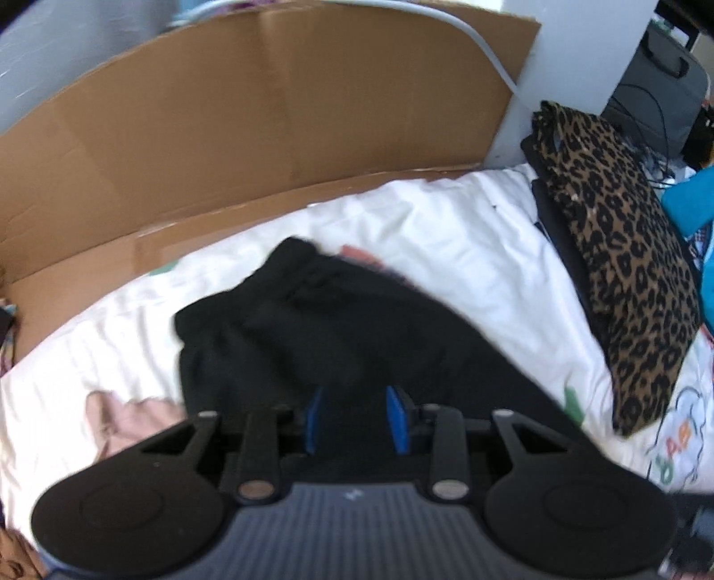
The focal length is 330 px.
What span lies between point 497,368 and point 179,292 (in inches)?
11.72

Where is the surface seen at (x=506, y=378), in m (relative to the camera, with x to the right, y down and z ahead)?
(0.124, 0.050, 0.247)

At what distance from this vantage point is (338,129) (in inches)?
10.70

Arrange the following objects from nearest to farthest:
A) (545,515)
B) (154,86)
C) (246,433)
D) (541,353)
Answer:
(545,515) < (246,433) < (154,86) < (541,353)

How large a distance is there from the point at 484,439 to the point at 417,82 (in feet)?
0.913

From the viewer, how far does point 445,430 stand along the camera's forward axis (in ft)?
0.269

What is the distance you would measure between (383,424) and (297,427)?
158 mm

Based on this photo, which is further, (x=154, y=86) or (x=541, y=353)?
(x=541, y=353)

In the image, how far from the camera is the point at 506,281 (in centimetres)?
28.1

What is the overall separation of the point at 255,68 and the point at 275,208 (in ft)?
0.523

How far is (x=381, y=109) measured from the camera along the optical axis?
255 millimetres

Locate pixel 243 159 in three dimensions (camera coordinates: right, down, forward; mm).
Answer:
(-105, -151, 285)

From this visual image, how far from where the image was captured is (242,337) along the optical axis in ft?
0.728

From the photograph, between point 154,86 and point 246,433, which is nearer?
point 246,433

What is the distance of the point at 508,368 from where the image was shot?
249mm

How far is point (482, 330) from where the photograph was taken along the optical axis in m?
0.271

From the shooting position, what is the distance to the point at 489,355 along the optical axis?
249mm

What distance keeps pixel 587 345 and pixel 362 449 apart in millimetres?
228

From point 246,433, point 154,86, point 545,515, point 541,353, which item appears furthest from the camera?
point 541,353

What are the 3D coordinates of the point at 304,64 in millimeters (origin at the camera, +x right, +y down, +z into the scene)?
(-37, -190, 198)

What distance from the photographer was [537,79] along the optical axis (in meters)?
0.215

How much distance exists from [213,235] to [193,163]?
0.270 feet

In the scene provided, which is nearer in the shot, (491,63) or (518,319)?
(491,63)
